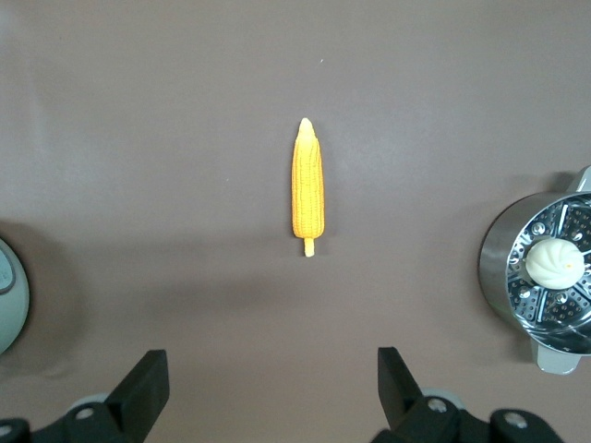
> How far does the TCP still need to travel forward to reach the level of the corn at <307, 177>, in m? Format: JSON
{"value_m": 0.375}
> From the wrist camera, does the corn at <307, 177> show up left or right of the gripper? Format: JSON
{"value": "right"}
